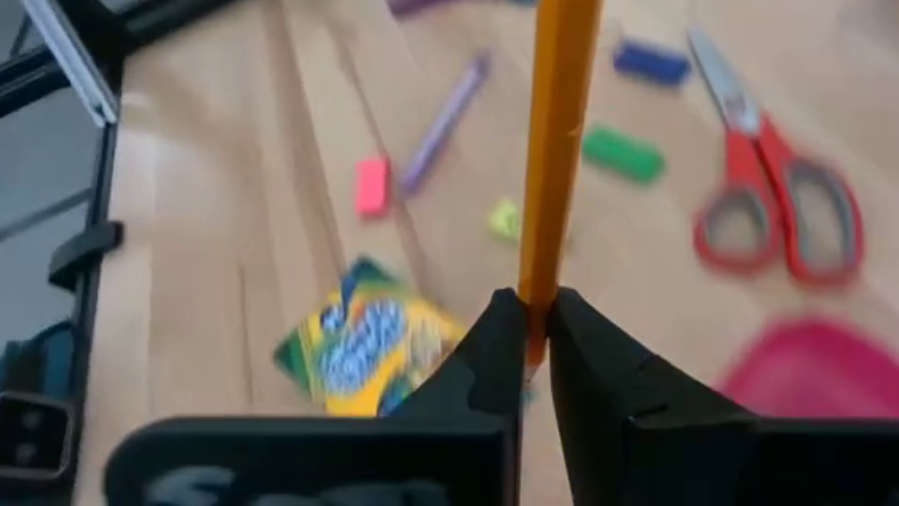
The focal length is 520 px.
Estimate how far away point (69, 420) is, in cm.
29.9
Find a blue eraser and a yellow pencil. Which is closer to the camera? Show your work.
Blue eraser: at (650, 61), depth ~ 33.5 cm
Yellow pencil: at (559, 98), depth ~ 7.0 cm
Comparison: 7.0 < 33.5
Answer: yellow pencil
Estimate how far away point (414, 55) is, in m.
0.413
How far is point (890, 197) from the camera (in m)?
0.252
